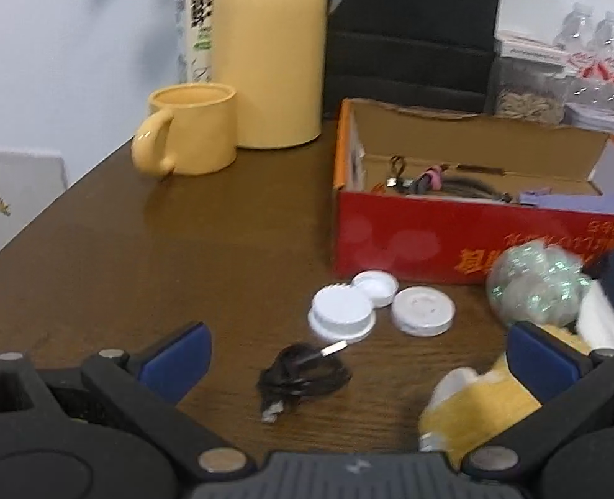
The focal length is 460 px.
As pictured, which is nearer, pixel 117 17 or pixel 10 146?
pixel 117 17

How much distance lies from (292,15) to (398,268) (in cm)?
31.3

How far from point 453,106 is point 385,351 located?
1.489 ft

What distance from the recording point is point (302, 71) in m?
0.50

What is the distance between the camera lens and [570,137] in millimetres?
466

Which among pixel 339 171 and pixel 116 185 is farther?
pixel 116 185

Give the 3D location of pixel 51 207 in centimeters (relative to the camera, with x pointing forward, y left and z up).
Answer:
(40.7, 25.4, 3.5)

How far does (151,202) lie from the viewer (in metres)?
0.42

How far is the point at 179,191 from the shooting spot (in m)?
0.44

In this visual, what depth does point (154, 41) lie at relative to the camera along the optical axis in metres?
0.74

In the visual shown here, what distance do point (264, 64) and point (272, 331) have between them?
32.0 centimetres

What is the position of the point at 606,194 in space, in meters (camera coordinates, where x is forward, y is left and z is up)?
(0.454, -0.345, 0.058)

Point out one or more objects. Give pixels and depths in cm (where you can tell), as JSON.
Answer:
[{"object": "open red cardboard box", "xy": [487, 240], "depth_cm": 29.9}, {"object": "yellow thermos", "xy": [273, 26], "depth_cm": 46.1}, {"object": "yellow-and-white plush toy", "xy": [478, 408], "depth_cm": 17.3}, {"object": "coiled black cable", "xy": [301, 377]}]

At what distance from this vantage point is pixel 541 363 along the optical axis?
112 millimetres

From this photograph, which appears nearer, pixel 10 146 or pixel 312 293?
pixel 312 293

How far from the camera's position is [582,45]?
594mm

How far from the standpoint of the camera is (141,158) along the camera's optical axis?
41.1cm

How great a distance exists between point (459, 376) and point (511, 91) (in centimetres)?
52.2
